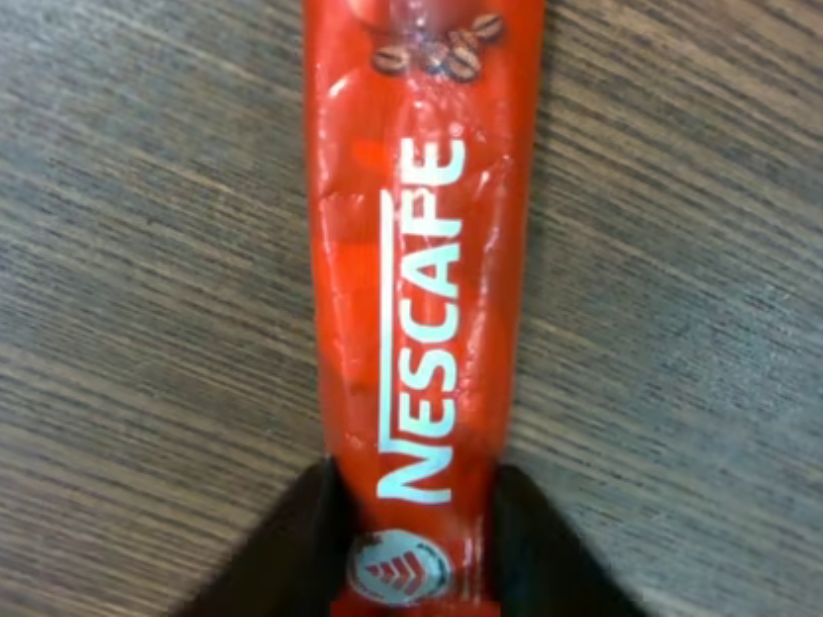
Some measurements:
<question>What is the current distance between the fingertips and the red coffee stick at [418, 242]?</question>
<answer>approximately 4.2 cm</answer>
